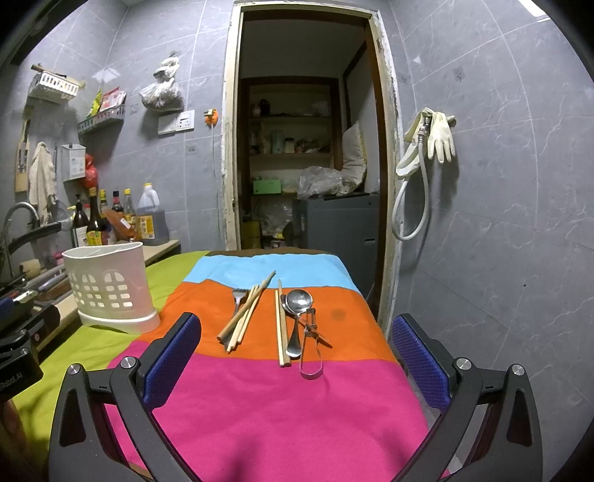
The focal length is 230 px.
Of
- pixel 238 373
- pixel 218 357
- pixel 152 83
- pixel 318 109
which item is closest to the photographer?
pixel 238 373

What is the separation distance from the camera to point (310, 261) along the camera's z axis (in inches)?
21.59

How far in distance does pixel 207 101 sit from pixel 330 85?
1.637 metres

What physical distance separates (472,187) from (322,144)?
1.724 metres

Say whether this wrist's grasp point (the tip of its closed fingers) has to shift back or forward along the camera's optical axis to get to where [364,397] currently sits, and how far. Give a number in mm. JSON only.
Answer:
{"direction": "forward", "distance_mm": 48}

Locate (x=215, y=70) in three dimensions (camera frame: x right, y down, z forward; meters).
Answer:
(-0.343, -0.765, 0.720)

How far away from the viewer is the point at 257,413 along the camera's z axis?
164 millimetres

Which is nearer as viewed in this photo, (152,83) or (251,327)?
(251,327)

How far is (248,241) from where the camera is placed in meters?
1.899

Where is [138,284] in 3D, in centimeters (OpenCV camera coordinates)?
(-22.6, 5.3, 27.1)

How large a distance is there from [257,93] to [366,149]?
126.7 centimetres

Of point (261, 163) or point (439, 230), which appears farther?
point (261, 163)

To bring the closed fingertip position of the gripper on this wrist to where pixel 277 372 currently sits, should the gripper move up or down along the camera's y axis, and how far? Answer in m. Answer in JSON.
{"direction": "down", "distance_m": 0.099}

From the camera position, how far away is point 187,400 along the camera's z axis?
0.556ft

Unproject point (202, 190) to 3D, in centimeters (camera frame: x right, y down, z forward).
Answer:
(-37.4, -23.4, 85.1)

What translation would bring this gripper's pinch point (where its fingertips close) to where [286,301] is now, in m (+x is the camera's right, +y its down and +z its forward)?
(-0.015, 0.050, 0.230)

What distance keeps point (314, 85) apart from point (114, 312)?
7.862 feet

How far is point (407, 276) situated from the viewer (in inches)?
39.37

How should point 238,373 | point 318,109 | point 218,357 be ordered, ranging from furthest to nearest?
point 318,109 → point 218,357 → point 238,373

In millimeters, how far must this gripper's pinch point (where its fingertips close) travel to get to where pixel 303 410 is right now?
117

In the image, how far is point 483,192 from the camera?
523 mm

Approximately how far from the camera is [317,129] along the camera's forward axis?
79.58 inches

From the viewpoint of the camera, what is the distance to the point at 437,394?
56mm

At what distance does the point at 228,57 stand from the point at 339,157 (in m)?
1.478

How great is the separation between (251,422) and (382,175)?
1087 mm

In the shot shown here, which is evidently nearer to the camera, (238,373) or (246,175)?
(238,373)

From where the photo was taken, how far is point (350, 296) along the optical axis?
38.4 cm
